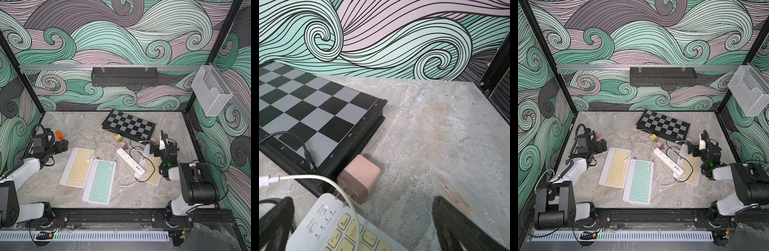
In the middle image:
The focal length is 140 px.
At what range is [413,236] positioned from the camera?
167 millimetres

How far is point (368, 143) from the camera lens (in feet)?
0.797

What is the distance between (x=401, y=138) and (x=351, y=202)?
0.139 metres

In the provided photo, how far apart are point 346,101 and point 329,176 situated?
135 mm

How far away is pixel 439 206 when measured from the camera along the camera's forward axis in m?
0.097

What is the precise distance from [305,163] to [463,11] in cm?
45.8

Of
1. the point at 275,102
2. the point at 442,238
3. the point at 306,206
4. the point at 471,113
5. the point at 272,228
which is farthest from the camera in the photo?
the point at 471,113

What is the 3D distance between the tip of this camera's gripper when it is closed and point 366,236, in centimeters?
8.6

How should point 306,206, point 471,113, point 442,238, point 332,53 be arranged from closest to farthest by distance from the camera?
1. point 442,238
2. point 306,206
3. point 471,113
4. point 332,53

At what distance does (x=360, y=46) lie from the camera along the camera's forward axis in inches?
15.59

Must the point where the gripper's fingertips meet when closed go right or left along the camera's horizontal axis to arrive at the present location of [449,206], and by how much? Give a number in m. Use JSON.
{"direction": "right", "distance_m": 0.053}

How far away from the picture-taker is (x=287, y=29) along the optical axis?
13.91 inches

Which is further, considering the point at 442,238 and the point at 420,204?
the point at 420,204

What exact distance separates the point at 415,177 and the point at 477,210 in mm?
77

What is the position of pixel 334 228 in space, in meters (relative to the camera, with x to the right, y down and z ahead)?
(-0.057, 0.109, 0.153)

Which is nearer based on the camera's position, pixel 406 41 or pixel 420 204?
pixel 420 204

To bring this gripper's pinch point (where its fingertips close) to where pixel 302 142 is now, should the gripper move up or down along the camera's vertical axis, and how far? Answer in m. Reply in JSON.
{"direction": "up", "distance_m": 0.028}

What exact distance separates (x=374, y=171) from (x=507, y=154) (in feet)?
0.749

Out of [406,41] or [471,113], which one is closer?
[471,113]

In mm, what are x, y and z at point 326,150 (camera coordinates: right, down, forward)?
(-76, 31, 175)

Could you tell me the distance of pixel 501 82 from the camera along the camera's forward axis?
40.0 centimetres

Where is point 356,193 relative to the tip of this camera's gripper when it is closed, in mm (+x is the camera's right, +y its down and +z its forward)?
(-17, 25, 69)

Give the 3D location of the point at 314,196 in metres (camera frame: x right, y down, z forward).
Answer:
(-0.092, 0.087, 0.172)

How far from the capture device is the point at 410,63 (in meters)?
0.434

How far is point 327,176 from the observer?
152 mm

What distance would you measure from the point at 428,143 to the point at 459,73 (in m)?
0.296

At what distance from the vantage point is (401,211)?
18.2 centimetres
